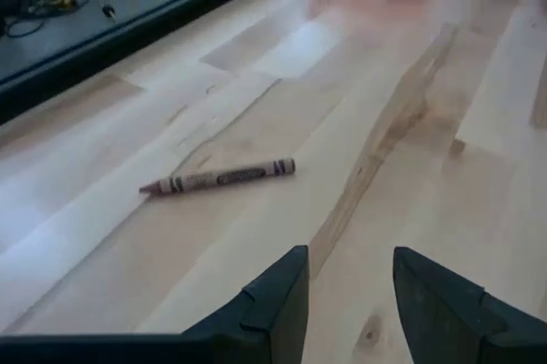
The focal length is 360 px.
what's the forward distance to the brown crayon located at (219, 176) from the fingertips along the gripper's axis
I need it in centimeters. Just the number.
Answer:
11
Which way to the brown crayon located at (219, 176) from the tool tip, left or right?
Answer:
left
